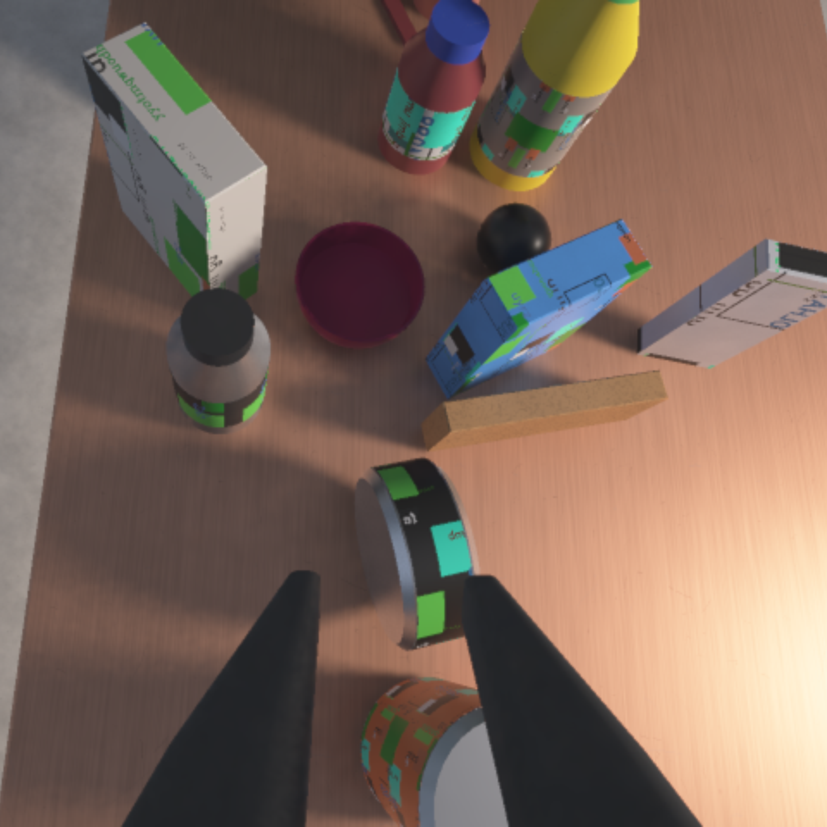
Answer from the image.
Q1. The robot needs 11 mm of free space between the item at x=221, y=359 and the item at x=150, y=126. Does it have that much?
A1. Yes

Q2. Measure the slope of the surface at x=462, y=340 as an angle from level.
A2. Roughly 90°

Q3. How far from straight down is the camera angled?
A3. Roughly 21°

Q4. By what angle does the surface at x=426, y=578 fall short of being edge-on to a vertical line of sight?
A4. Roughly 72°

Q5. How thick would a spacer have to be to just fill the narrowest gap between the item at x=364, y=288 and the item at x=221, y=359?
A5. Roughly 36 mm

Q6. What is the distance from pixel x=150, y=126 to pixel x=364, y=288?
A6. Roughly 158 mm

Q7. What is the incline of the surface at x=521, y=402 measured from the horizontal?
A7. Roughly 0°

